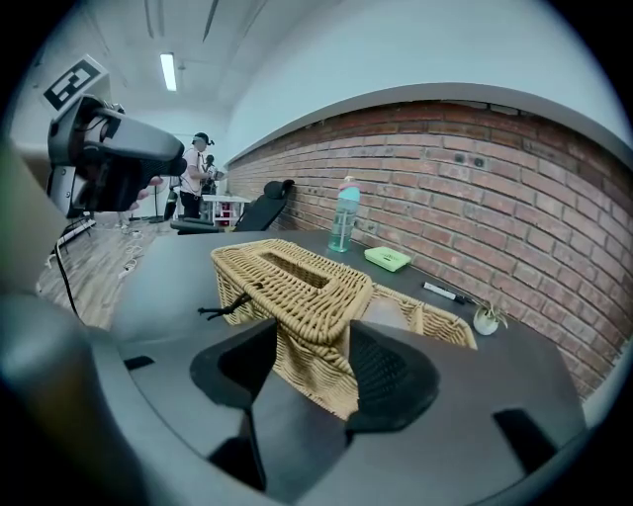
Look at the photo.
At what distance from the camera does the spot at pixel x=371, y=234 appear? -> Around 67.8cm.
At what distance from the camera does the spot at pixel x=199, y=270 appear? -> Around 28.9cm.
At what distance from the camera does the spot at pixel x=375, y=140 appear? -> Around 58.8cm.
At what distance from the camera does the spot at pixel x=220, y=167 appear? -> Around 324.6cm.
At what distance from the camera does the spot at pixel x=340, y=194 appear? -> Around 51.0cm.
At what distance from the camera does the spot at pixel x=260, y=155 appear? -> Around 159.3cm.
